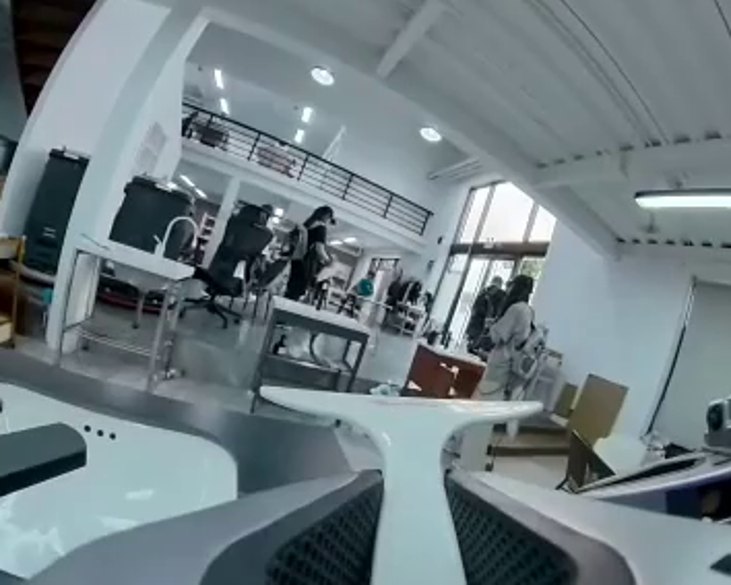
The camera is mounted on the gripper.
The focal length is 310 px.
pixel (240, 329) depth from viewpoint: 9.5 feet
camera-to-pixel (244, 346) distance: 8.2 feet
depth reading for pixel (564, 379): 12.2 feet
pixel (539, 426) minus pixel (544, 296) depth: -4.6 feet
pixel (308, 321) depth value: 6.9 feet
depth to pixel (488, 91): 7.1 feet
